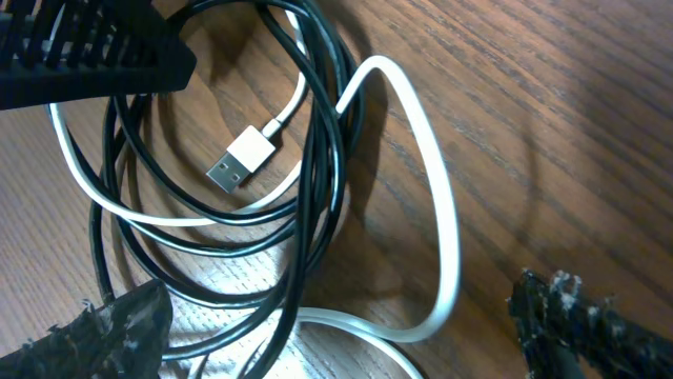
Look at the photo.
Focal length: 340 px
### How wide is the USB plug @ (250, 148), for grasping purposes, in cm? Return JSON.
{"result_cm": 1.5}

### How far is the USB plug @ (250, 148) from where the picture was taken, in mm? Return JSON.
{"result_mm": 138}

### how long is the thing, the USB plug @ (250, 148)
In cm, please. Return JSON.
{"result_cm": 2.8}

